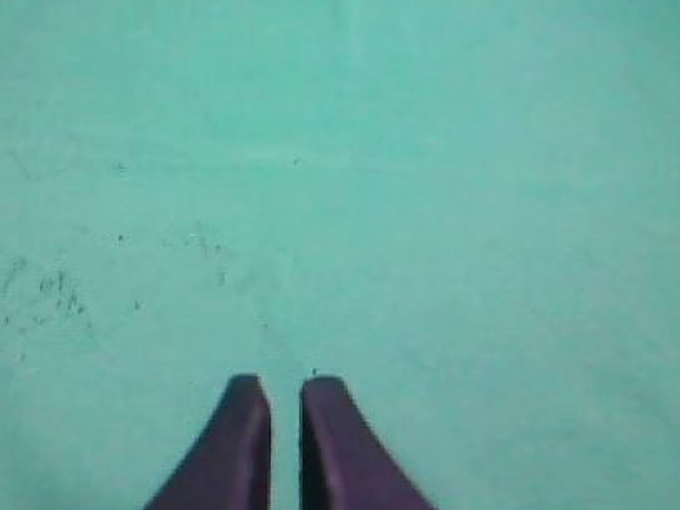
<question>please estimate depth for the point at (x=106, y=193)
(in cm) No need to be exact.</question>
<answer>37 cm.</answer>
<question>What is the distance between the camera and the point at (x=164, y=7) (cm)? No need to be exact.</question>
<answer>52 cm.</answer>
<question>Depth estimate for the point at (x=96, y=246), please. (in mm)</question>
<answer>347 mm.</answer>
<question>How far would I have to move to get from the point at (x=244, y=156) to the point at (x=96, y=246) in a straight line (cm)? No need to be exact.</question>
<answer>9 cm.</answer>
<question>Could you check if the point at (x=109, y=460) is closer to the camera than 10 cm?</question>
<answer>No.</answer>
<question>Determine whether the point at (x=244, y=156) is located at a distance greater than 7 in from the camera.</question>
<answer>Yes.</answer>
